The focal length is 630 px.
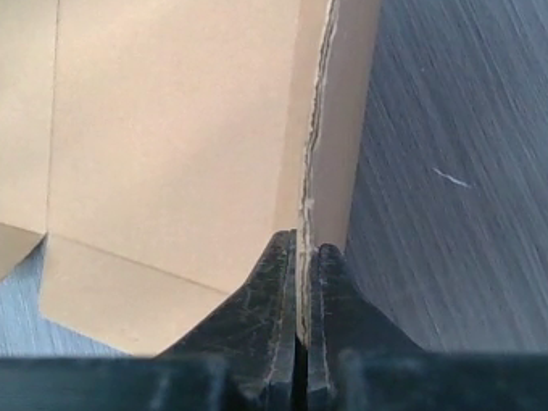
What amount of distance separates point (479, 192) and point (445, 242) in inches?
1.48

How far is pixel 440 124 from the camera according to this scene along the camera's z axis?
0.395m

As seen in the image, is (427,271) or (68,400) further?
(427,271)

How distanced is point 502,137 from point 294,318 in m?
0.325

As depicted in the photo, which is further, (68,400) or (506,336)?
(506,336)

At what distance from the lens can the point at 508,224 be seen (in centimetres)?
37.8

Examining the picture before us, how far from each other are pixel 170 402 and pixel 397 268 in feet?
1.219

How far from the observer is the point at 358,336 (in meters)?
0.088

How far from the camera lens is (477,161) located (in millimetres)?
387

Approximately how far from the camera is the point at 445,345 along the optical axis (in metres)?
0.382

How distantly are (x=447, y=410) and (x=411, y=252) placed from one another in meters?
0.369

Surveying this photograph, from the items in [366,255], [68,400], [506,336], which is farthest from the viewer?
[366,255]

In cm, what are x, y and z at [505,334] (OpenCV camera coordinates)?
(13.9, 7.7, 37.3)

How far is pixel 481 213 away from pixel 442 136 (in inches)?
2.15

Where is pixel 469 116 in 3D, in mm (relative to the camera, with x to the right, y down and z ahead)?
(124, -56, 391)

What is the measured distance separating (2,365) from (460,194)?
376 millimetres

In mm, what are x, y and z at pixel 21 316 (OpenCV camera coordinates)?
(-181, 79, 470)

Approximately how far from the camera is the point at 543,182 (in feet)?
1.227

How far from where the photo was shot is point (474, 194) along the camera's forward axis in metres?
0.385

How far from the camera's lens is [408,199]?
15.65 inches

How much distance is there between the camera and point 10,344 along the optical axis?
47.0cm

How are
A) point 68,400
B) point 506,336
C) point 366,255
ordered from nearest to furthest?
point 68,400 → point 506,336 → point 366,255
